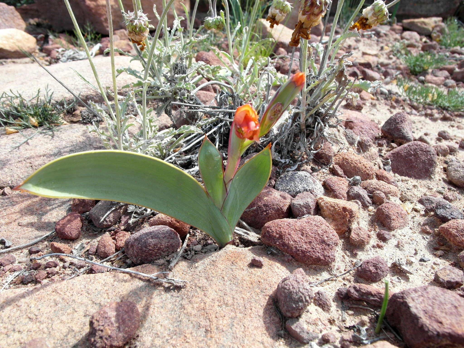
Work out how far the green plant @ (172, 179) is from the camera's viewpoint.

9.8 in

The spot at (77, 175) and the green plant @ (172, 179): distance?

2.1 in

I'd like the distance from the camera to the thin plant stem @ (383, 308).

8.7 in

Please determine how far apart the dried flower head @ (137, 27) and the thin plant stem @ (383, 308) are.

9.0 in

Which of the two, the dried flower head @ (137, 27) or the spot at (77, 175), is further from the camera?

the dried flower head @ (137, 27)

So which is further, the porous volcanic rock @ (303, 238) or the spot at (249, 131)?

the porous volcanic rock @ (303, 238)

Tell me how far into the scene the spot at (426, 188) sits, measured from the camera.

14.5 in

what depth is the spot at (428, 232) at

12.2 in

